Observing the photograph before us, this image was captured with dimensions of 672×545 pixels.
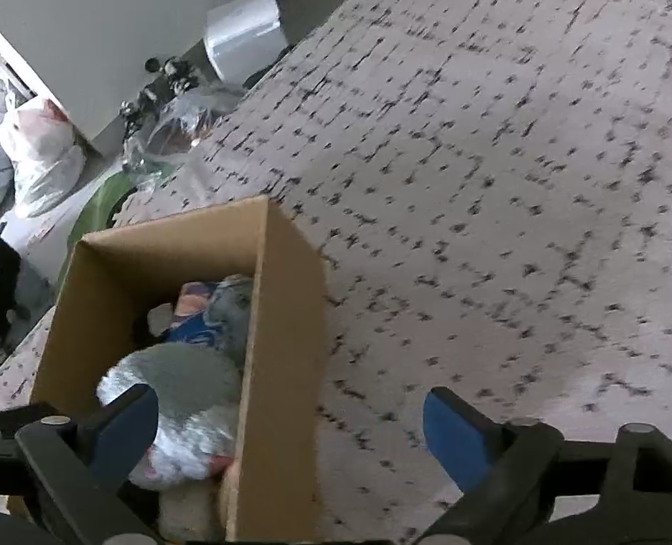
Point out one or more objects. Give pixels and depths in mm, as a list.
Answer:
- box [281, 336]: 277 mm
- grey plush [180, 402]: 265 mm

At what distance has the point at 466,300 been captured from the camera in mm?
331

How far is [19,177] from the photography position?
50.35 inches

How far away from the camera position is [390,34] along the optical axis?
48.3 centimetres

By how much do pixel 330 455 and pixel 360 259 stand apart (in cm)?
13.7

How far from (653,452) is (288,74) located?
490 mm

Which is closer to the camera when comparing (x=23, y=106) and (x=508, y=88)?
(x=508, y=88)

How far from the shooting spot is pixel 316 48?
0.506 meters

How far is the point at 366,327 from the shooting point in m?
0.348

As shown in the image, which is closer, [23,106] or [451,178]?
[451,178]

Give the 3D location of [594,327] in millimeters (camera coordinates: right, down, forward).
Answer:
(153, 32, 289)

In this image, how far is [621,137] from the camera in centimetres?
34.7

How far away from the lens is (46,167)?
124.2 centimetres

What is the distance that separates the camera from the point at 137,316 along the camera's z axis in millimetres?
390

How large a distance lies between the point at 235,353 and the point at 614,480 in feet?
0.889

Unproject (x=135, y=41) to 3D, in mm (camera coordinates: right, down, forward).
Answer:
(-523, -618, 1257)

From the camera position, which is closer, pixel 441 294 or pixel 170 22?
pixel 441 294

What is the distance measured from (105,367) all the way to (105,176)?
1.101 m
